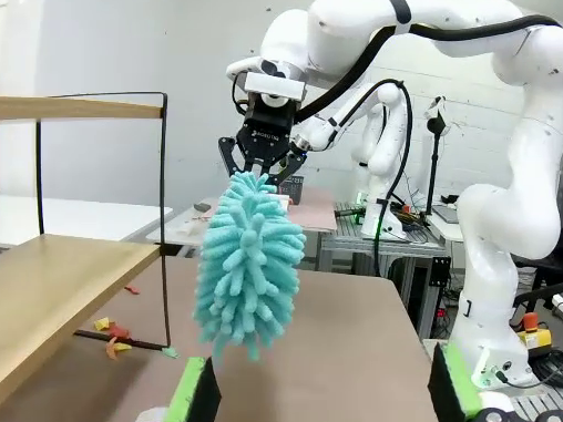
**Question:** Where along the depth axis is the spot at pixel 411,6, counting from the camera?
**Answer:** about 0.492 meters

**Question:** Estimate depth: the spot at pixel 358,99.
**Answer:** about 1.741 meters

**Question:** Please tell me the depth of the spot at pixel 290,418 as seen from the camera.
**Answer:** about 0.417 meters

